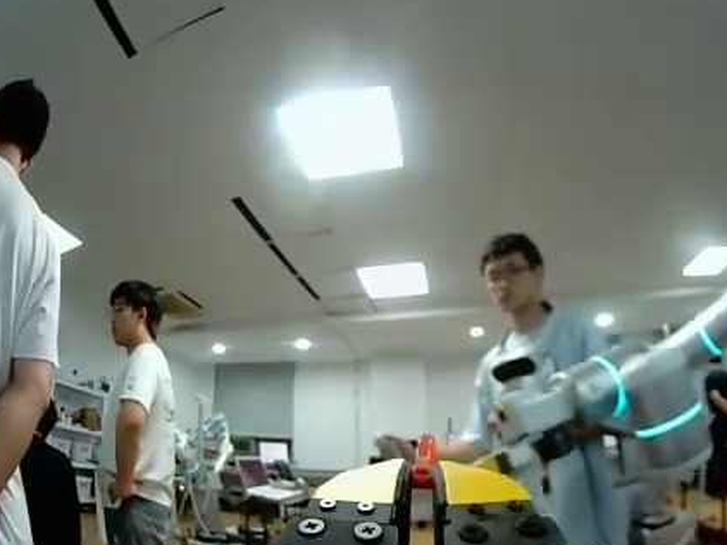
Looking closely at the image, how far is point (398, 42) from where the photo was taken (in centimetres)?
140.9

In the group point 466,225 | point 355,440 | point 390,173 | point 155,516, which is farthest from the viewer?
point 355,440

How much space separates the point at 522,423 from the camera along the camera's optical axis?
1.276ft

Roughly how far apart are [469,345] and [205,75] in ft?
14.925

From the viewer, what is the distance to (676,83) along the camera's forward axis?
1227 mm

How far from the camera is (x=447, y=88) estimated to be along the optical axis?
1627 mm

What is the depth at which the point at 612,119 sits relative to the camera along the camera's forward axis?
5.227ft

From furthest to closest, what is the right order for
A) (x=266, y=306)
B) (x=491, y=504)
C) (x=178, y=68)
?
(x=266, y=306) → (x=178, y=68) → (x=491, y=504)

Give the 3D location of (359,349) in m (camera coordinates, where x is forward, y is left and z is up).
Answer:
(4.954, 0.071, -1.047)

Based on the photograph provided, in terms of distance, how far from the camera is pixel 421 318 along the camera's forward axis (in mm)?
4002

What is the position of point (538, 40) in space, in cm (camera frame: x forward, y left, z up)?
(128.9, -73.4, 109.4)

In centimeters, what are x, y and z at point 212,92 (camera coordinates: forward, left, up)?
(161.4, 80.9, 92.8)

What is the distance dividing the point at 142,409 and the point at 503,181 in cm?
228.3

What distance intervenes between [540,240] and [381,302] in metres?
1.800

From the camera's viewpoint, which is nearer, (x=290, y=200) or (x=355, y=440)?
(x=290, y=200)

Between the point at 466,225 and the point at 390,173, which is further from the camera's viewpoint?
the point at 466,225

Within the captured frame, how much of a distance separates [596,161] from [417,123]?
118.0cm

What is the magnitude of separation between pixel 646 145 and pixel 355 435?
4.883 m

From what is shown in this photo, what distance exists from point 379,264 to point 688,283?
153.40 inches

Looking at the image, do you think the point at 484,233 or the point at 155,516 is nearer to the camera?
the point at 155,516

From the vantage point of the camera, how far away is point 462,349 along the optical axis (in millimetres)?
4999

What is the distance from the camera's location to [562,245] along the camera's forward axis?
2.813m

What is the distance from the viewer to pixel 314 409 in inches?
203.71
